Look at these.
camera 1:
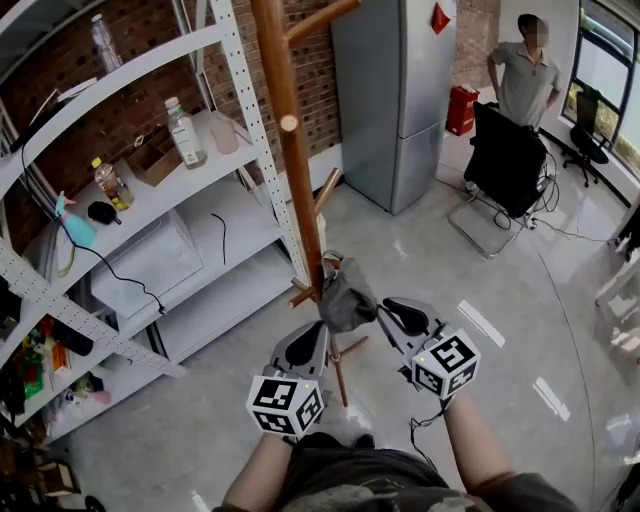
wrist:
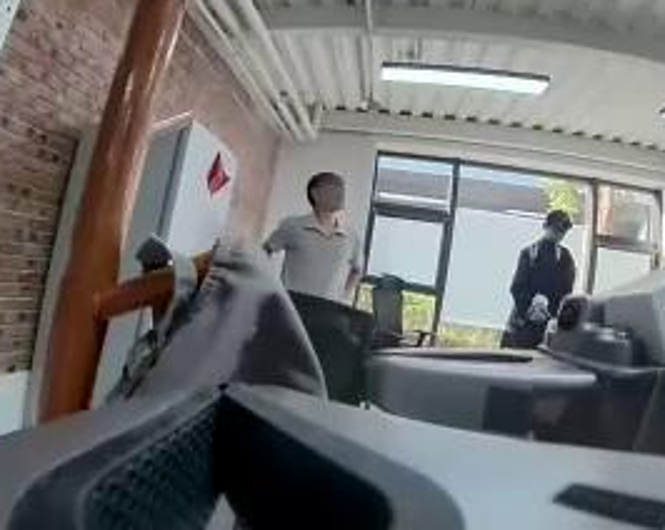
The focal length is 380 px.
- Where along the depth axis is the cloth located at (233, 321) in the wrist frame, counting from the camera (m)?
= 0.17
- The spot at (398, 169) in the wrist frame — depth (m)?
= 4.31
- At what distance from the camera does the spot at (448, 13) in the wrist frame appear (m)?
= 2.20
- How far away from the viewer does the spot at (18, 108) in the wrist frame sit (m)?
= 0.97
